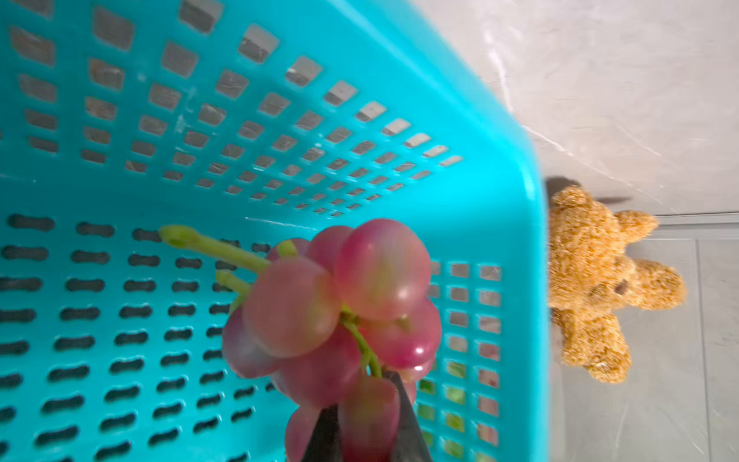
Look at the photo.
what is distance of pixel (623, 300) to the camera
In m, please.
0.337 meters.
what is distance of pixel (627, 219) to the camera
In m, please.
0.396 meters.
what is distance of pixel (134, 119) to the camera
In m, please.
0.077 meters.
